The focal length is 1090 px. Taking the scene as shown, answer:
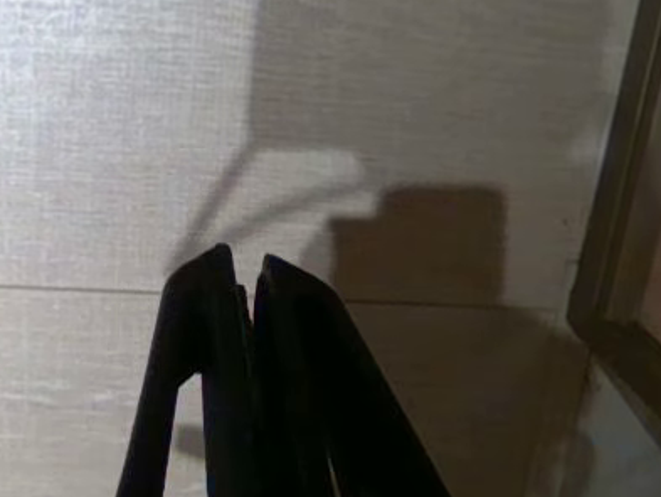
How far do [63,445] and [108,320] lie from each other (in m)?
0.07

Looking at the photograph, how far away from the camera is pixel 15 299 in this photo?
0.47 metres

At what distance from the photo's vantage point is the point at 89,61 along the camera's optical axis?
0.44m

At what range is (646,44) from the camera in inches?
18.01

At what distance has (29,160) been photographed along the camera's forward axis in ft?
1.48

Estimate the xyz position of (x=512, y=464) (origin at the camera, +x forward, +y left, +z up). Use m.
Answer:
(0.524, -0.083, -0.102)

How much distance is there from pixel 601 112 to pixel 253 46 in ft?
0.48

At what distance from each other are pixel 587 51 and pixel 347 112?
0.10 meters

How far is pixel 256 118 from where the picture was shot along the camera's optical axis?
0.46 meters

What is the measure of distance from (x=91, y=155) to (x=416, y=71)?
0.453 feet

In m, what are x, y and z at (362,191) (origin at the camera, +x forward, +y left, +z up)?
(0.473, -0.011, 0.024)

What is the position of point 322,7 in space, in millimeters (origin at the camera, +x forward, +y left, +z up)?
(447, 6, 96)

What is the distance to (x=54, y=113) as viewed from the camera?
0.45 m

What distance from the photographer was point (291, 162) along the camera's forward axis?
0.47m

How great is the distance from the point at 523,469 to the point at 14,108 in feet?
0.94

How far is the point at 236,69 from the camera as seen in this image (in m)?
0.45

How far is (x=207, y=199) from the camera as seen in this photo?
0.47m
